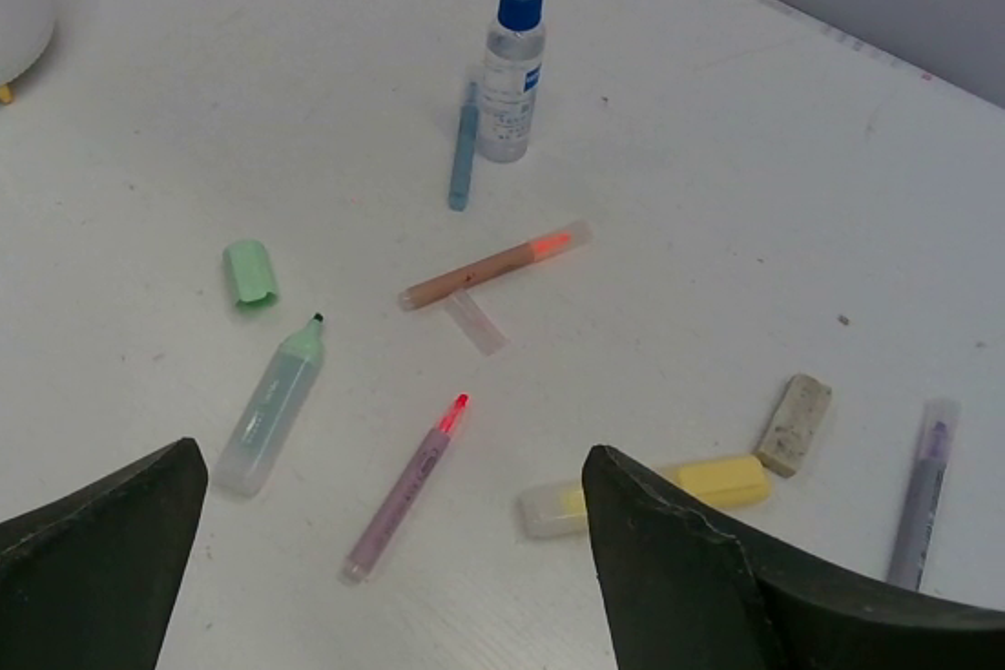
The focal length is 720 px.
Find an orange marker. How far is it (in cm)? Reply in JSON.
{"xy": [573, 234], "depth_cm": 41.6}
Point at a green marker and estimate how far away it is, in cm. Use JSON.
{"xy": [269, 417], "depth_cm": 35.2}
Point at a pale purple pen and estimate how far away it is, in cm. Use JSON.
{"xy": [371, 546], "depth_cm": 32.7}
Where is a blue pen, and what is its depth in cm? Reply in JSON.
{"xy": [467, 126], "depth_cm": 45.3}
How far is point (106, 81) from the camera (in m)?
0.481
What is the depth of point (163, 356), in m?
0.379
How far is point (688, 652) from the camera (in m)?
0.096
